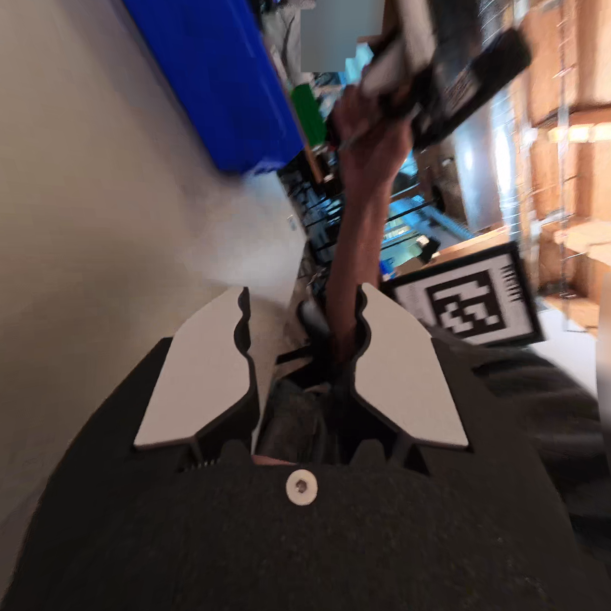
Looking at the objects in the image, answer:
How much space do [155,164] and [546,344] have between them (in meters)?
4.687

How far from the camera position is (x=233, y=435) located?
70 mm

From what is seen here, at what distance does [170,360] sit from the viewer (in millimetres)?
81

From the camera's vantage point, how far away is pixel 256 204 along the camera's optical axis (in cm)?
42.9

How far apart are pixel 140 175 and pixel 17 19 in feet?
0.308

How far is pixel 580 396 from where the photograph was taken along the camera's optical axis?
0.992 feet

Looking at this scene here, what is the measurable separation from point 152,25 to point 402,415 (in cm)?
42.5

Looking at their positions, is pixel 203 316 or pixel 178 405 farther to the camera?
pixel 203 316

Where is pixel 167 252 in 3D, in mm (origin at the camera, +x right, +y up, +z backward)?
(-107, 41, -202)

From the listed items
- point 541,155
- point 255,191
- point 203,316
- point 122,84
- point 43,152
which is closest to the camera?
point 203,316

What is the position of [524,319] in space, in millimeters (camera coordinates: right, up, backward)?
(517, -32, -620)

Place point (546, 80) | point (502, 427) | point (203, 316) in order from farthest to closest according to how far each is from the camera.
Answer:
1. point (546, 80)
2. point (203, 316)
3. point (502, 427)

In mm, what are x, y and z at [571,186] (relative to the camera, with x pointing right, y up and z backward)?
(3374, 1520, -3341)

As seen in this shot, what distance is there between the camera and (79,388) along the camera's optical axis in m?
0.119

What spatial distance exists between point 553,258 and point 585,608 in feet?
16.896

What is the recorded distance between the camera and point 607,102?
8.549 feet

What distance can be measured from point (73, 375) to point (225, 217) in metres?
0.238

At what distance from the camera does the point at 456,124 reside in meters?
0.300

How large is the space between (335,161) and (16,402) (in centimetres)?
188.4

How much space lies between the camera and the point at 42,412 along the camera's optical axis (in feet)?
0.345

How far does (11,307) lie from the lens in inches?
4.24

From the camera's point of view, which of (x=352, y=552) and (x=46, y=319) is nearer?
(x=352, y=552)

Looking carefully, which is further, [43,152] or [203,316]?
[43,152]
